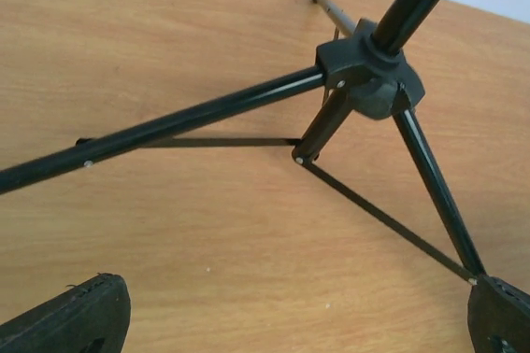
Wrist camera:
The axial distance from the jaws to the stand seen at <365, 73> is 138 mm.
With respect to the fingers, the stand seen at <365, 73> is located on the right.
In the tool frame, the stand seen at <365, 73>'s up/down displacement from the approach line is 29 mm up.
